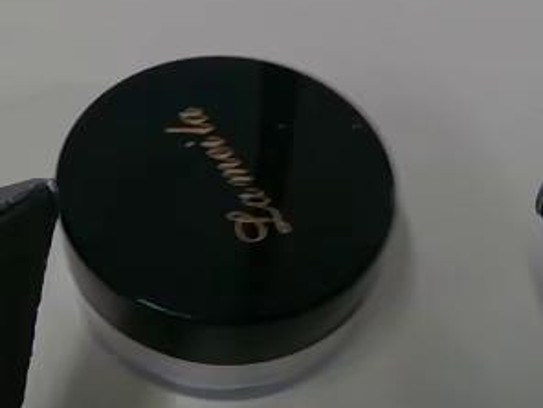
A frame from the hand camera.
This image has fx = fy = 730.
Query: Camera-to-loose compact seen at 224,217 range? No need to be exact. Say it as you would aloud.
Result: nine centimetres
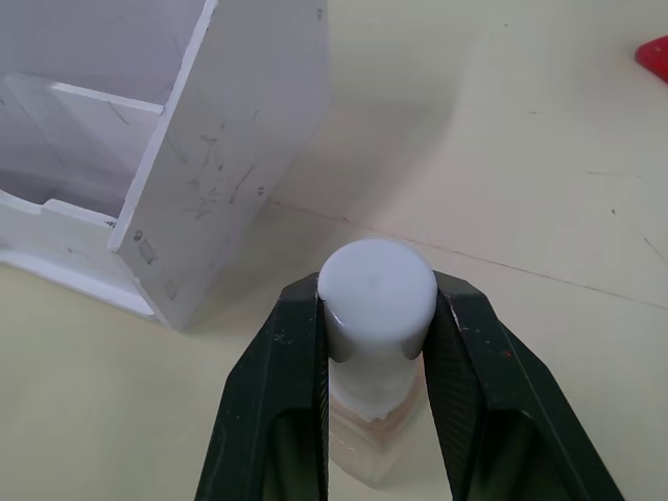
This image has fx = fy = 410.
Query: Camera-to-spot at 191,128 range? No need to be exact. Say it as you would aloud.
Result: fifteen centimetres
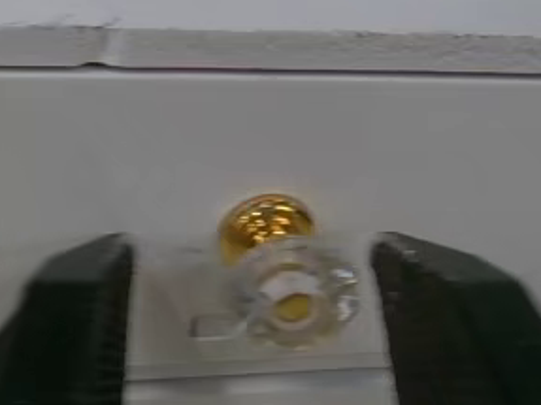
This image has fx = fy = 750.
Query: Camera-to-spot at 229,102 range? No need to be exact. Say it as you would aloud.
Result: nine centimetres
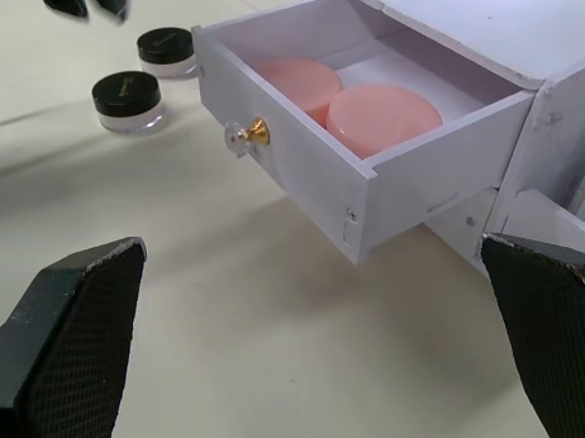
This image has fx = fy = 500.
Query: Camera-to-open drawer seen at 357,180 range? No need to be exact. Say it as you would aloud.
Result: seventeen centimetres
